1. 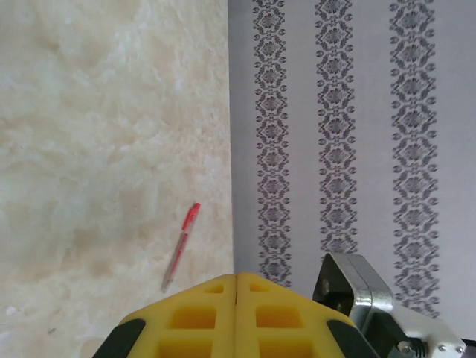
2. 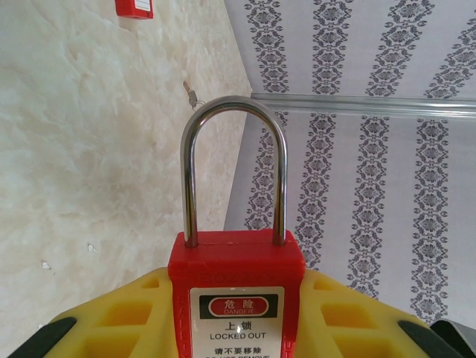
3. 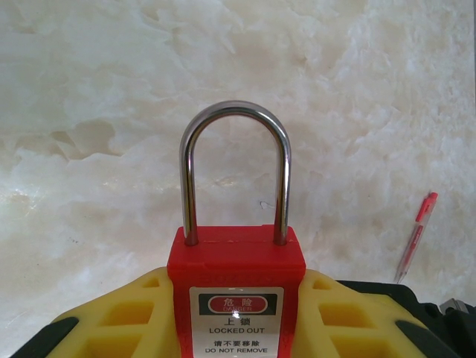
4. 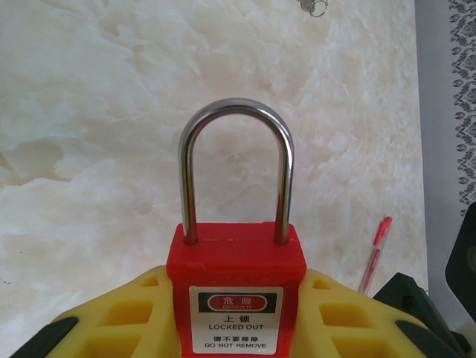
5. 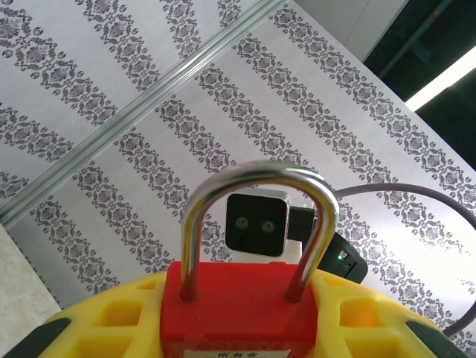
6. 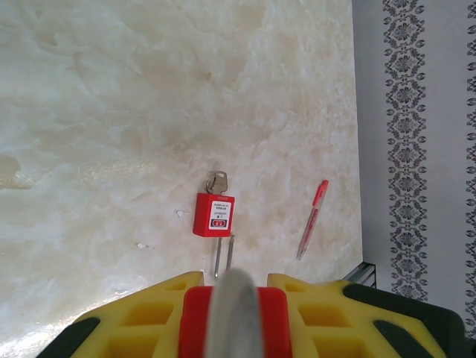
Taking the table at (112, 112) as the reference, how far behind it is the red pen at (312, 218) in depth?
228 millimeters
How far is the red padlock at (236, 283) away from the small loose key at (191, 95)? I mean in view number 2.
432 millimeters
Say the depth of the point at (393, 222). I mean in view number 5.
704 millimeters
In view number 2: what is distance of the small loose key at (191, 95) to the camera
475 millimeters
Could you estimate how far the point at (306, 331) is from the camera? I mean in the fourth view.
62 millimeters
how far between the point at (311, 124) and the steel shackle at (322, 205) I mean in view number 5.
734 millimeters
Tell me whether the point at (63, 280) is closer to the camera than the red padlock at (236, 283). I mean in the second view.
no
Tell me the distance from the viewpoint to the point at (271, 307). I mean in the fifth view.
72 millimeters
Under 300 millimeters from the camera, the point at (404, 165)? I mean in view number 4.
no
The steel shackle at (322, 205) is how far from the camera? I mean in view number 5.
56 millimeters
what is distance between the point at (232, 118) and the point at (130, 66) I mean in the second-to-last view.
268 millimeters
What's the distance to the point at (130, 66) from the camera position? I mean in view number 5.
636 millimeters
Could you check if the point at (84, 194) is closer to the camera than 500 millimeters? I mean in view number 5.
no
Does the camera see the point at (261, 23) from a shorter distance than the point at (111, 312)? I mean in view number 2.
no
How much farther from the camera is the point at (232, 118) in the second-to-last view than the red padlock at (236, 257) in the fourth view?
675 millimeters
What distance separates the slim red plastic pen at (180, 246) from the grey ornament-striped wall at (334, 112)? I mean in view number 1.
397 millimeters
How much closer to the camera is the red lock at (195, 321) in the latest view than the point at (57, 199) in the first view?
195 millimeters
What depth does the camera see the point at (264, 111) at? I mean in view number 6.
392 millimeters
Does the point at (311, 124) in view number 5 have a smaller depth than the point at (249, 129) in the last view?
no
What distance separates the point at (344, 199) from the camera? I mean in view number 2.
740 millimeters
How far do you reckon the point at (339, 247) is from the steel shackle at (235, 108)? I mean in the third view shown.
293 millimeters
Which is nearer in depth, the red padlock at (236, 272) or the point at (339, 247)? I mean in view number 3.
the red padlock at (236, 272)
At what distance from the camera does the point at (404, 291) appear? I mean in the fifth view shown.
678 millimeters
